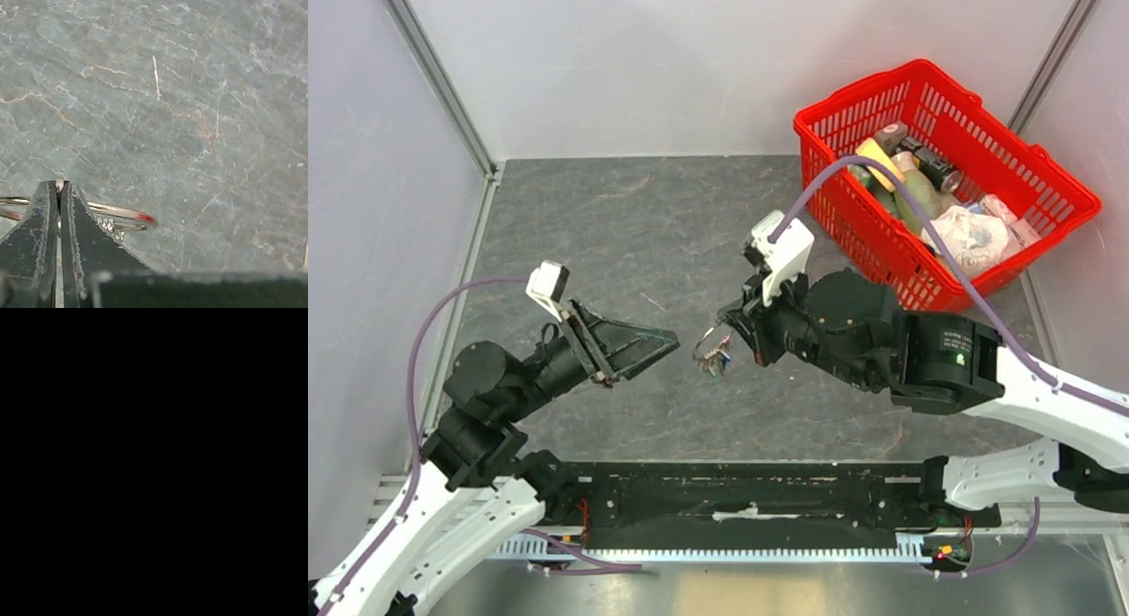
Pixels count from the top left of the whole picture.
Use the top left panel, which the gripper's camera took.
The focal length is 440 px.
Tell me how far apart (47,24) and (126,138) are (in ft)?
0.706

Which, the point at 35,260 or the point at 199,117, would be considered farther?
the point at 199,117

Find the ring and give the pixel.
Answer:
[114, 213]

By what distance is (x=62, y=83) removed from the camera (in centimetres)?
58.5

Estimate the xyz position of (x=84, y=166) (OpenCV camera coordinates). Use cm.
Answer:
(-8.9, 1.5, 54.5)

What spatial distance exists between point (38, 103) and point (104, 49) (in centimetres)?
12.3

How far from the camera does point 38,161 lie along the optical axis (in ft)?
1.775

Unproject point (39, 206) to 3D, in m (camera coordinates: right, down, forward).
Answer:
(-0.031, 0.014, 0.115)

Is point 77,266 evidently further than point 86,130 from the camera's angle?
No

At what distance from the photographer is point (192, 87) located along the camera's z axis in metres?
0.600

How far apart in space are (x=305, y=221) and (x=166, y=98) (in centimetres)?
22.2

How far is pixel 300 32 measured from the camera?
64.7 cm

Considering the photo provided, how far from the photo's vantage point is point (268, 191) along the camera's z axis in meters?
0.558

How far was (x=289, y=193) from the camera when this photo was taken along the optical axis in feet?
1.835

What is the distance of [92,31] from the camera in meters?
0.619

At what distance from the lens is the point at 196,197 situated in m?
0.546

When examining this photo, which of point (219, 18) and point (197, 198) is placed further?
point (219, 18)

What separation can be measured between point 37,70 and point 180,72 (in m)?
0.196
